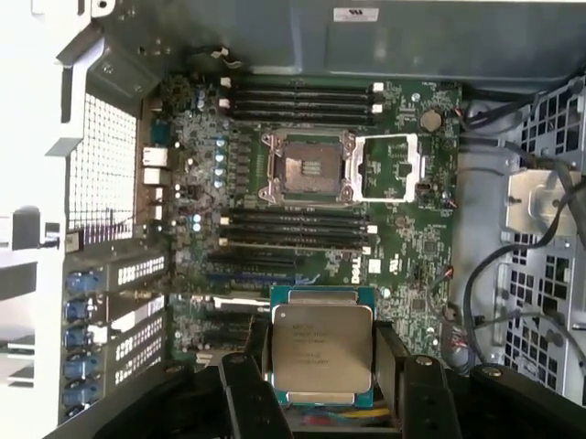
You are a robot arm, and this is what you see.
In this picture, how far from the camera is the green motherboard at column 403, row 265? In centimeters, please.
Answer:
36.4 cm
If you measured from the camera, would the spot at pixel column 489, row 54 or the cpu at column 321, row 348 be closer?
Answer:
The cpu at column 321, row 348
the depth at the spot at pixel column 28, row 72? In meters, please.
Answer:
0.400 m
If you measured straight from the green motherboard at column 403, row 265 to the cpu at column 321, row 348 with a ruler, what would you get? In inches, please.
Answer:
9.1 in
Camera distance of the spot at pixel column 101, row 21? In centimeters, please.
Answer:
22.7 cm
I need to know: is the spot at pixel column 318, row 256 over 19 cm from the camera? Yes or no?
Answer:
Yes
